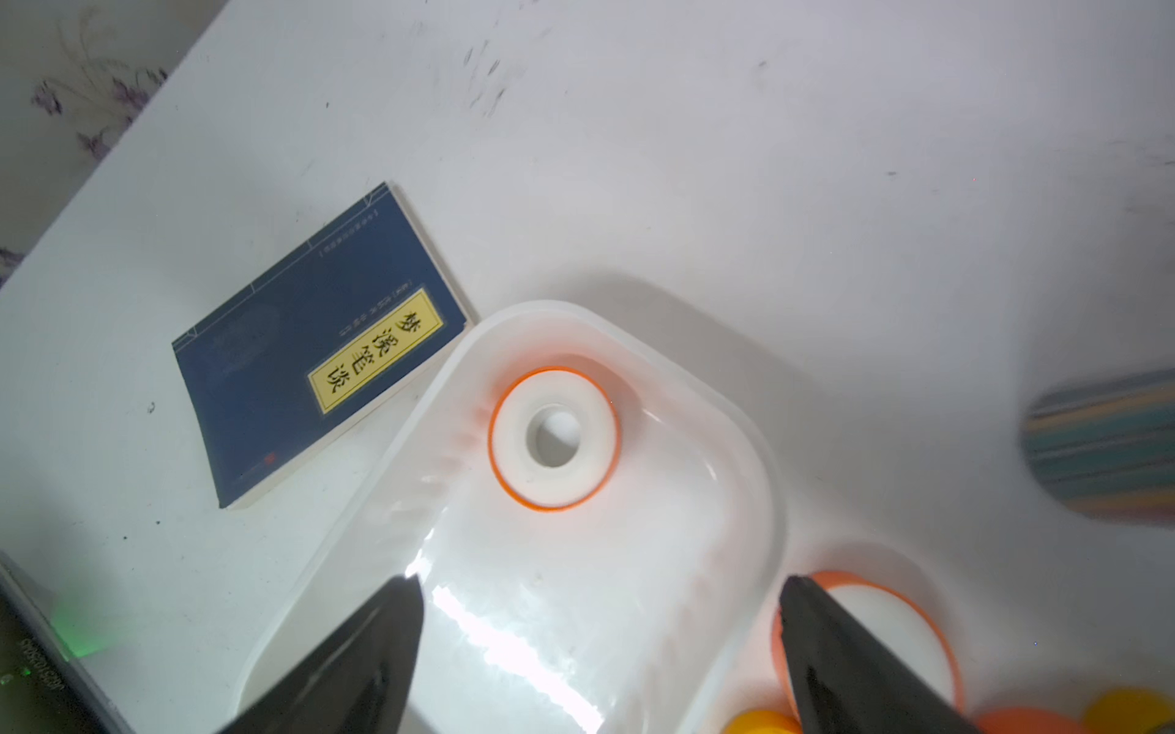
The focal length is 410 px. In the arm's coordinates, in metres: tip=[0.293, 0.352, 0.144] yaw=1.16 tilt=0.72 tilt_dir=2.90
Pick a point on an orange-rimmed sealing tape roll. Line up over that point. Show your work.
Orange-rimmed sealing tape roll: at (552, 421)
Going straight down, the gripper lands at: (628, 528)
Error right in the picture: about -0.044 m
Error up in the picture: about 0.054 m
Picture right, in the arm's axes = (cos(yaw), sin(yaw)) = (cos(1.16), sin(1.16)) = (0.399, 0.917)
Picture up, in the arm's axes = (-sin(yaw), cos(yaw)) = (-0.917, 0.399)
Move = error right * picture right + error up * picture up = -0.044 * (0.399, 0.917) + 0.054 * (-0.917, 0.399) = (-0.067, -0.019) m
New position = tip + move = (0.293, 0.352) + (-0.067, -0.019) = (0.226, 0.333) m
Distance to move = sqrt((-0.067)^2 + (-0.019)^2) = 0.070 m
Lined up before moving (within 0.02 m)? 0.070 >= 0.02, so no
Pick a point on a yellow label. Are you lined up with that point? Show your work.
Yellow label: at (406, 327)
Going straight down, the gripper lands at: (628, 528)
Error right in the picture: about -0.142 m
Error up in the picture: about 0.111 m
Picture right, in the arm's axes = (cos(yaw), sin(yaw)) = (cos(1.16), sin(1.16)) = (0.399, 0.917)
Picture up, in the arm's axes = (-sin(yaw), cos(yaw)) = (-0.917, 0.399)
Move = error right * picture right + error up * picture up = -0.142 * (0.399, 0.917) + 0.111 * (-0.917, 0.399) = (-0.158, -0.086) m
New position = tip + move = (0.293, 0.352) + (-0.158, -0.086) = (0.135, 0.266) m
Distance to move = sqrt((-0.158)^2 + (-0.086)^2) = 0.180 m
Lined up (within 0.02 m)? 0.180 >= 0.02, so no
